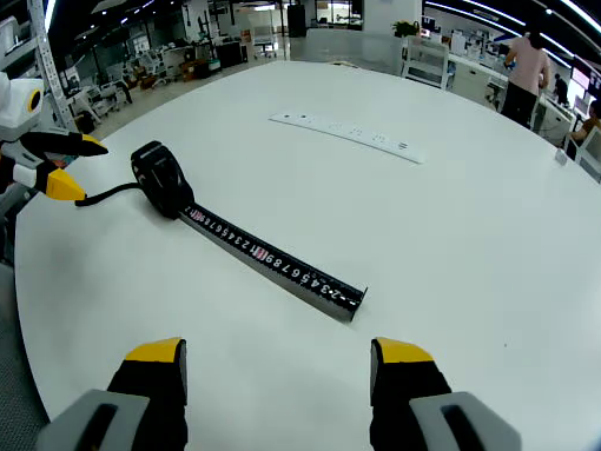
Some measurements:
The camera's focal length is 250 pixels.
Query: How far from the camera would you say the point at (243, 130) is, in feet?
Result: 1.4 ft
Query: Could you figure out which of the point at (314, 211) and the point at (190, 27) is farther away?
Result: the point at (190, 27)
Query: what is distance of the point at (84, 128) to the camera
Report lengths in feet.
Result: 8.9 ft
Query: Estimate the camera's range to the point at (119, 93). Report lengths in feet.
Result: 10.7 ft
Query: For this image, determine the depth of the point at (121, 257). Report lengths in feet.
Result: 0.8 ft
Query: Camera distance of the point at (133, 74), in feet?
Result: 12.0 ft
